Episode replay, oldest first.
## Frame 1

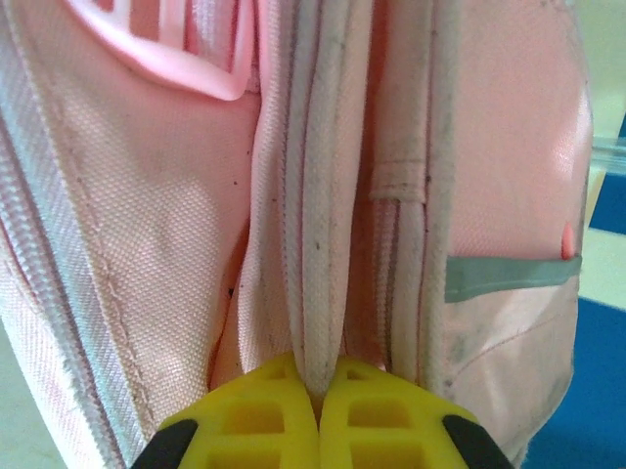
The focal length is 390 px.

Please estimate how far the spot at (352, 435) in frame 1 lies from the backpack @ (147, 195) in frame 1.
6.3 centimeters

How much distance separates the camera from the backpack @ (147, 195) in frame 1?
8.4 centimeters

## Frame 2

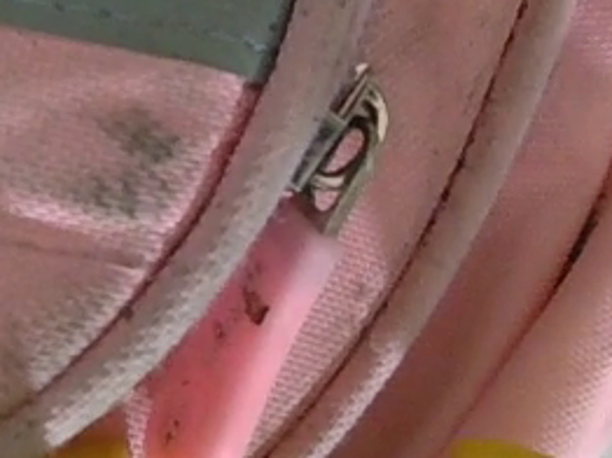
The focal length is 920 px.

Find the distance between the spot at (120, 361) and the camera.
7.4 centimeters

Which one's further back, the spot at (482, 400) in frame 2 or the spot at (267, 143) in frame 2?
the spot at (482, 400) in frame 2

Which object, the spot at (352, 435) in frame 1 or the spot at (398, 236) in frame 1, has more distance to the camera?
the spot at (398, 236) in frame 1

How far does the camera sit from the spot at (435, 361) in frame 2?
10.8 centimeters

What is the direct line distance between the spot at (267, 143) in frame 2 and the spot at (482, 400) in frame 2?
5.0 centimeters

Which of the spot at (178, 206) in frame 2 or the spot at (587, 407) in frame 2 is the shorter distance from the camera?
the spot at (178, 206) in frame 2

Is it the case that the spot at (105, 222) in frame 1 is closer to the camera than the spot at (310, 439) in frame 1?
no

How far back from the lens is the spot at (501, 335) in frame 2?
11.0 centimeters

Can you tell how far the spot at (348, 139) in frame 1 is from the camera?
7.5 centimeters

